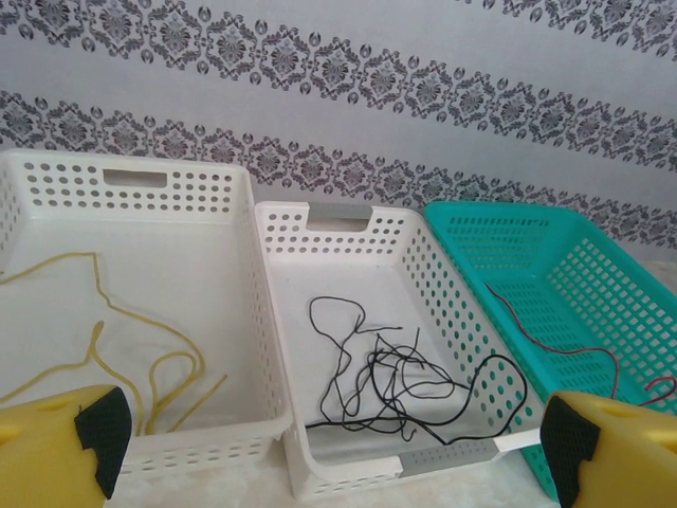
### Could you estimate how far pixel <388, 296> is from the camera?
approximately 20.0 in

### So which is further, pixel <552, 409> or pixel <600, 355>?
pixel <600, 355>

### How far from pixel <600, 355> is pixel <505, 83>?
approximately 14.2 in

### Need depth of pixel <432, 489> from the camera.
approximately 13.8 in

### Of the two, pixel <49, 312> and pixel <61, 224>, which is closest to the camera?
pixel <49, 312>

